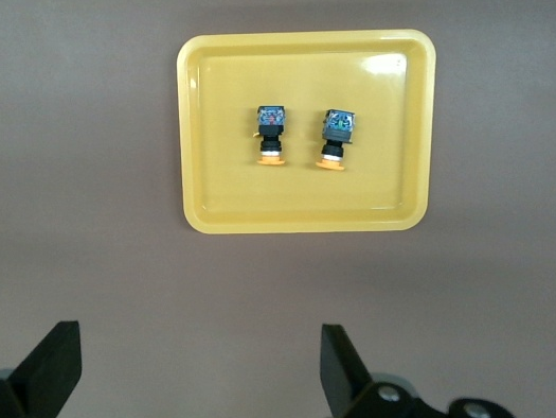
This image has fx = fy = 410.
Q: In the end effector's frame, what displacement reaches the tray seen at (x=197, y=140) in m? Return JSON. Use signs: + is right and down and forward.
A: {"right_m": -0.032, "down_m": -0.072, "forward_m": 0.414}
